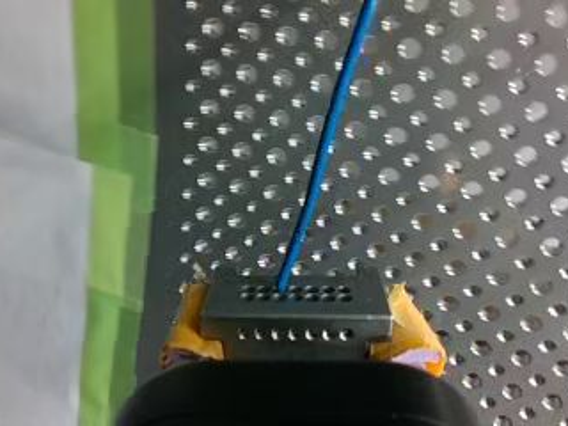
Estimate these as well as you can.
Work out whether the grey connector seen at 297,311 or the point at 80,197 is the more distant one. The point at 80,197 sits farther back.
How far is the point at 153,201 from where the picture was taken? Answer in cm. 31.5cm, roughly.
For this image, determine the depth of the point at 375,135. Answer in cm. It's roughly 26.6cm from the lens.
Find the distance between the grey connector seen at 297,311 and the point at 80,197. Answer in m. 0.256m or so.
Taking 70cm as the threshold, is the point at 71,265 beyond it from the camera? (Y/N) N.
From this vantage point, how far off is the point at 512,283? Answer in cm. The depth is 26.4cm.
